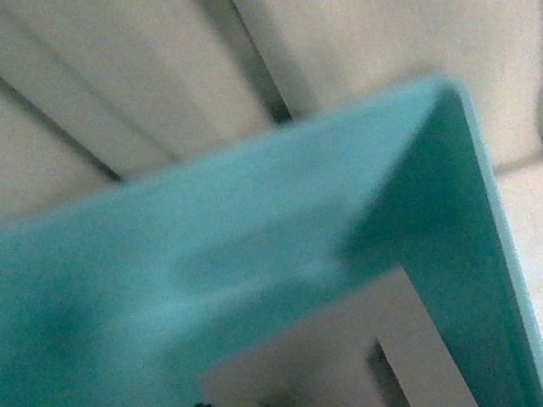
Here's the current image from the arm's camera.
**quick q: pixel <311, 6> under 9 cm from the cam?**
no

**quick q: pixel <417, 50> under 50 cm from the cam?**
yes

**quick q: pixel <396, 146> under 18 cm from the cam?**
no

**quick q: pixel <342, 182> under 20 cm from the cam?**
no

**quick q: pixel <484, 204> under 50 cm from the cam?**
yes

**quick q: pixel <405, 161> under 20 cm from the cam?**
no

